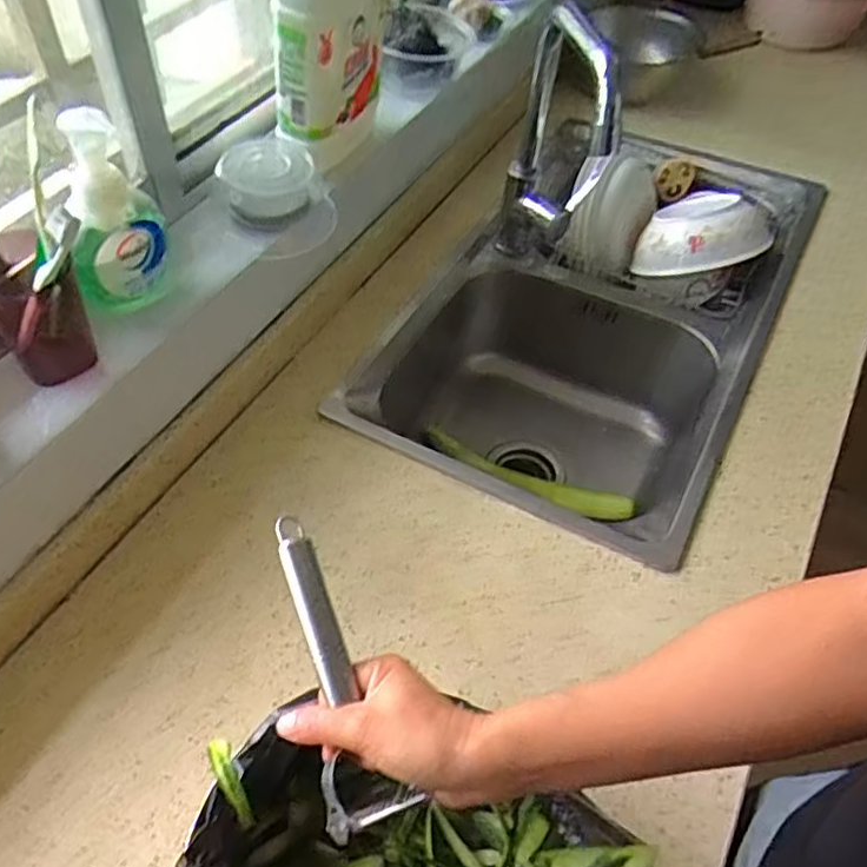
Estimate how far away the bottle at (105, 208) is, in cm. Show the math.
Edges: (96, 108), (128, 312)
Actual size ~ 17.4 cm
Size in pixels = sqrt((128 - 96)**2 + (312 - 108)**2) = 206 px
Focal length ~ 700 px
Distance = focal length * actual size / size in pixels = 700 * 17.4 / 206 = 59.1 cm
